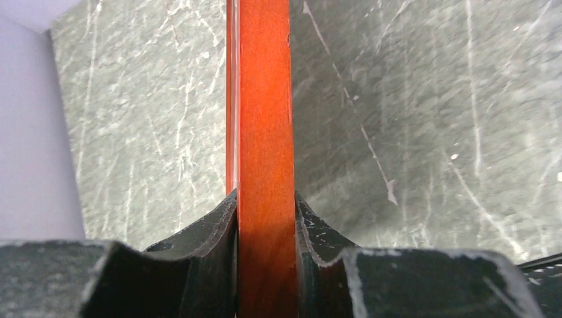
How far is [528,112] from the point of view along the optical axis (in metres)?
0.327

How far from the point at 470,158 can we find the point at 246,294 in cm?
34.4

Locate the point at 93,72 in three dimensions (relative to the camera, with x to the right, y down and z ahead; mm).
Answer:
(-364, -173, 553)

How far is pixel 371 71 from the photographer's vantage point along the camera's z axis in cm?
38.9

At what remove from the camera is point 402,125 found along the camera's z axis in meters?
0.368

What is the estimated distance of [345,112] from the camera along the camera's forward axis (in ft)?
1.287

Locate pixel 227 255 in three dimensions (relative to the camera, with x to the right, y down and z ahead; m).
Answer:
(-0.017, 0.030, 0.092)

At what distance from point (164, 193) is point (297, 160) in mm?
228

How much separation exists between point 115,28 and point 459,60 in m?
0.595

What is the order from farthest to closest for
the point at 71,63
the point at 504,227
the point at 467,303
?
1. the point at 71,63
2. the point at 504,227
3. the point at 467,303

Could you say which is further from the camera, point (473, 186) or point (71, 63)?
point (71, 63)

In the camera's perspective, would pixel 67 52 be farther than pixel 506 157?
Yes

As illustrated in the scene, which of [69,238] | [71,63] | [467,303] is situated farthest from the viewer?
[71,63]

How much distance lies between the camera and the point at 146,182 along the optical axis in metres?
0.478

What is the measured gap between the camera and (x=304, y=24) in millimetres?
429

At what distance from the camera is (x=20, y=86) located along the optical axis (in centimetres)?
53.8

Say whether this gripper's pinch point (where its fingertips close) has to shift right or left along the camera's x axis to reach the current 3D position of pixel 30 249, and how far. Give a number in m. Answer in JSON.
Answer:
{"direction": "left", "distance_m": 0.024}

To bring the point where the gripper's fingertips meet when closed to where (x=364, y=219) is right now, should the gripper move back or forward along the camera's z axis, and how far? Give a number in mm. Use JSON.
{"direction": "forward", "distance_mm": 217}

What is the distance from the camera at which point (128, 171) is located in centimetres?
49.3

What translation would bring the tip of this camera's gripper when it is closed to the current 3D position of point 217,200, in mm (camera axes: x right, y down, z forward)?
(-90, 43, 285)

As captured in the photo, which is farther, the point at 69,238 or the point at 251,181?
the point at 69,238

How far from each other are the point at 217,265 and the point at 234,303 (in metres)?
0.038

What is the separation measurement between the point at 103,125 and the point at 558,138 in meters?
0.674

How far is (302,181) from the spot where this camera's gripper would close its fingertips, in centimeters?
25.2

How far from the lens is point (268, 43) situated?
10.5 centimetres

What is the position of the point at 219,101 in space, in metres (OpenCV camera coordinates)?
(-0.098, -0.094, 0.457)

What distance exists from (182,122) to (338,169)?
26.6 centimetres
